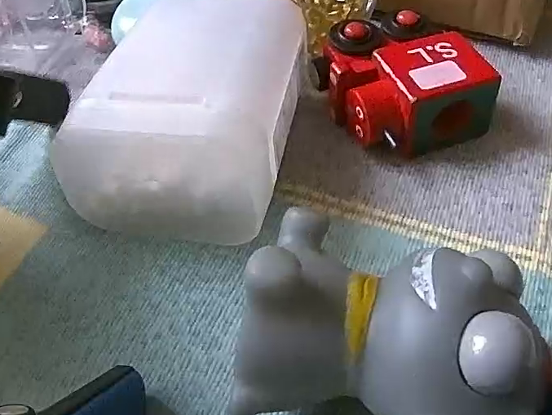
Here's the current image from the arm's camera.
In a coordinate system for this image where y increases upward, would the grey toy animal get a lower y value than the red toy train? yes
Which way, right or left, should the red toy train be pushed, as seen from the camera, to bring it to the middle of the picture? left
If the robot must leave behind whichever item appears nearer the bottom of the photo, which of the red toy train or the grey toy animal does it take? the red toy train
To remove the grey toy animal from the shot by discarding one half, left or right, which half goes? right
